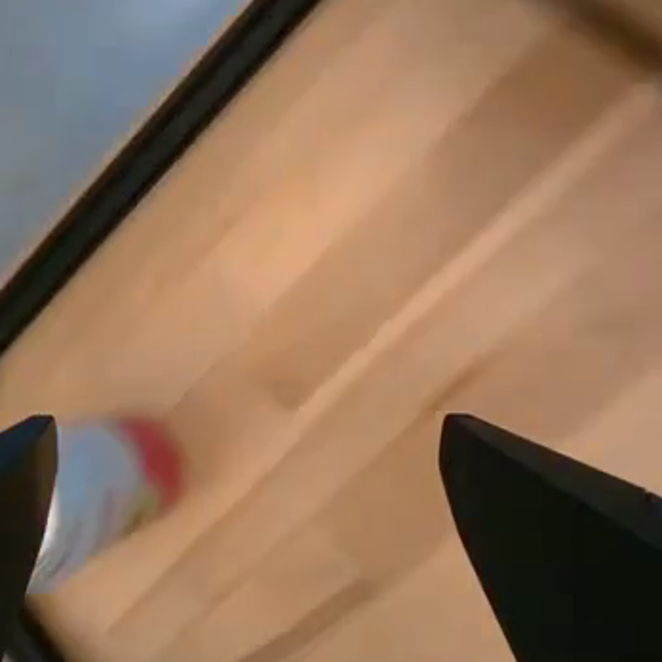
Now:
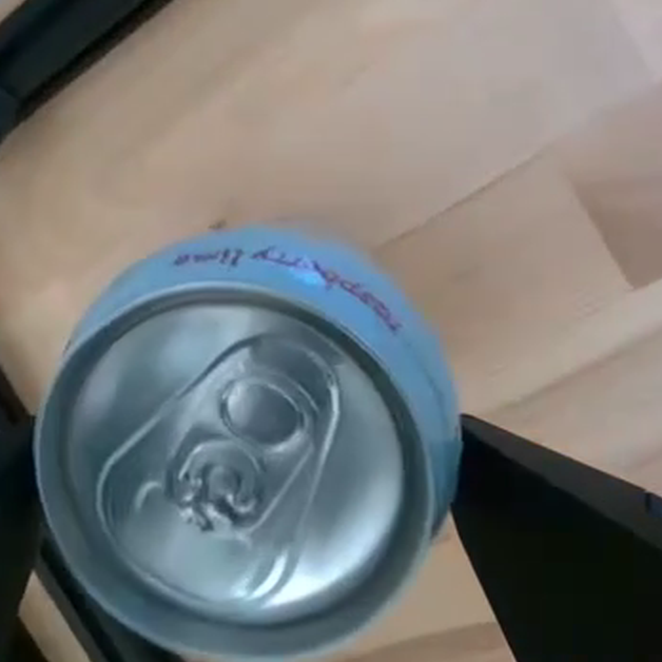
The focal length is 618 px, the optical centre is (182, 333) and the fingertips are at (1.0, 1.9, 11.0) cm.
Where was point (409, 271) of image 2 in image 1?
[188, 421]
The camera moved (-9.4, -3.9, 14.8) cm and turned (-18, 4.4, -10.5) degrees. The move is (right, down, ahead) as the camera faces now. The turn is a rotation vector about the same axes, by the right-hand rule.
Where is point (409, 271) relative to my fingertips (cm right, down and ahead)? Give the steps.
Match in image 1: (188, 421)
Lens distortion: small
With the camera's turn undone = (188, 421) rotated by (18, -4.4, 10.5) degrees = (142, 221)
Parallax in x = 142 - 409 = -267 px
Pixels from centre = 142 - 182 = -40 px
Depth = (focal length * move right - pixels from centre * move ahead) / parallax = (618 * (-9.4) - (-40) * 14.8) / (-267) = (-5809.2 - (-592)) / (-267) = -5217.2 / (-267) = 19.5 cm
Right of the camera = (x - centre x) * depth / focal length = (409 - 182) * 19.5 / 618 = 7.2 cm
Down from the camera = (y - centre y) * depth / focal length = (271 - 333) * 19.5 / 618 = -2.0 cm
Offset = (right, down, depth) - fingertips = (7.2, -2.0, 19.5) - (1.0, 1.9, 11.0) = (6.2, -3.9, 8.5) cm
If I closed now, would that point be between the fingertips? no
